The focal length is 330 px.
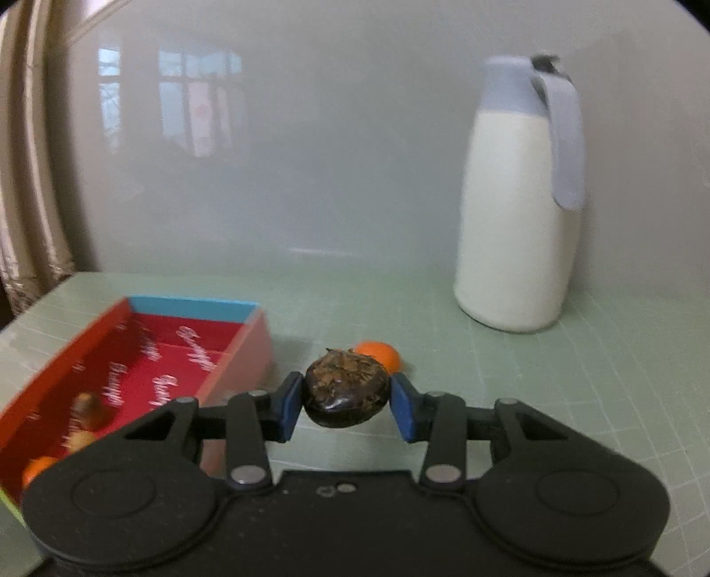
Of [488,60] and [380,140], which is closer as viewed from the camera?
[488,60]

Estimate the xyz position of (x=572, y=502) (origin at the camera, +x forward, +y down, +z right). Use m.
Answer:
(0.041, 0.036, 0.041)

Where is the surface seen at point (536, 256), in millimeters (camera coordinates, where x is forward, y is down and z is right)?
(258, -41, 170)

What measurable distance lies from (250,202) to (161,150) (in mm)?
188

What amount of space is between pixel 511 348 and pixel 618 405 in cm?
12.2

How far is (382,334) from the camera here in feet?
1.043

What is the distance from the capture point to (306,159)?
0.397 m

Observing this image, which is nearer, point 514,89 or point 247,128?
point 514,89

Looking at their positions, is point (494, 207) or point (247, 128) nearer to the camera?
point (494, 207)

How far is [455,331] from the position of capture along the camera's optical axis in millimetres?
315

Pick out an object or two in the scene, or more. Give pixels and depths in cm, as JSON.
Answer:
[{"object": "red box", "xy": [133, 354], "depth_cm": 29.3}]

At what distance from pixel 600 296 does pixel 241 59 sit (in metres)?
0.582

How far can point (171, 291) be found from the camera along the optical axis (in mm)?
418

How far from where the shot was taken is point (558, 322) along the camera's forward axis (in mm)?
311

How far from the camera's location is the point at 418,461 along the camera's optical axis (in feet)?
0.633

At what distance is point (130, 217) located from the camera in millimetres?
499

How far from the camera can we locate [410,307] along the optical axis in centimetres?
35.9

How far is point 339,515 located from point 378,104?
0.406 meters
